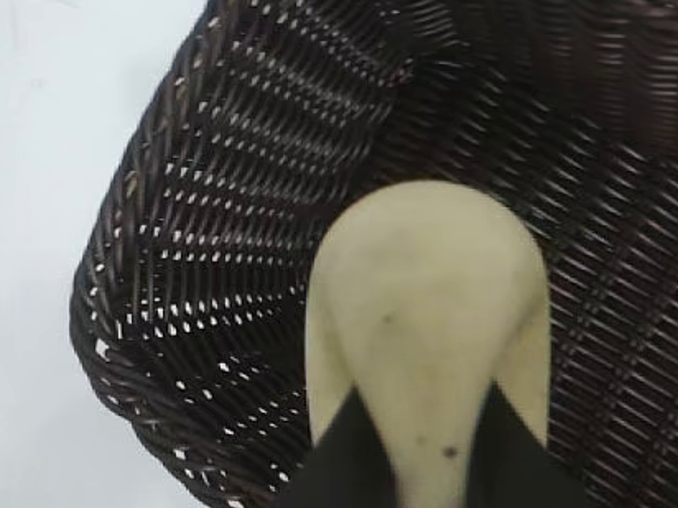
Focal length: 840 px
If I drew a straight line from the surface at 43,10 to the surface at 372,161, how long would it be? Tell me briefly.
Around 21.3 cm, point to point.
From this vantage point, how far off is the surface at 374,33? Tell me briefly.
Close to 32.2 cm.
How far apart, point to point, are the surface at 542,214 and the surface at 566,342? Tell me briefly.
It comes to 4.9 cm.
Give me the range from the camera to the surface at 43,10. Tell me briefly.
Roughly 44.6 cm from the viewpoint.
